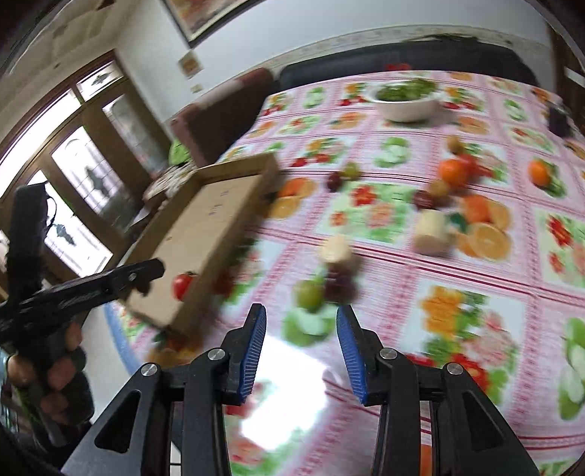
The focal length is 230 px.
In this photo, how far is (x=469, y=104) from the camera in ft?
1.026

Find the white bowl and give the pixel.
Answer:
(407, 105)

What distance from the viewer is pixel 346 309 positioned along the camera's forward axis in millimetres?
110

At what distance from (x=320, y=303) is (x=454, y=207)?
17.1 cm

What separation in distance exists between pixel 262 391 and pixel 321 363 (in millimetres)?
52

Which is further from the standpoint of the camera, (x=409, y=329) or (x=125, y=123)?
(x=125, y=123)

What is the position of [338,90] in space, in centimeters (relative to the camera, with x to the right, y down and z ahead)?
(11.3, -37.7, 49.5)

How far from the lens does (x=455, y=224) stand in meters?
0.187

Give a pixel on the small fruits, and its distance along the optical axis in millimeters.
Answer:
[332,275], 180 millimeters

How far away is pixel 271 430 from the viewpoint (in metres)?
0.124

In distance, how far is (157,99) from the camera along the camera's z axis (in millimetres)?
2450

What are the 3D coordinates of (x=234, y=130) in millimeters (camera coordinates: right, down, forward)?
(-414, -767, 1488)

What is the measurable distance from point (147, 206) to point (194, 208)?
1.735 meters

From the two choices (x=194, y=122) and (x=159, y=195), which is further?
(x=159, y=195)

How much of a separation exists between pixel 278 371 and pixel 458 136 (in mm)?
397

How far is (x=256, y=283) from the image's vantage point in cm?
23.6

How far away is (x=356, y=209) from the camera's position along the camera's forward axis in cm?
25.4

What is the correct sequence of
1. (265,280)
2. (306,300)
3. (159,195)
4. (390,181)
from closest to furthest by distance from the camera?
(306,300) → (265,280) → (390,181) → (159,195)

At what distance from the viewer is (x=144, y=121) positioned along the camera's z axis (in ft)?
8.273
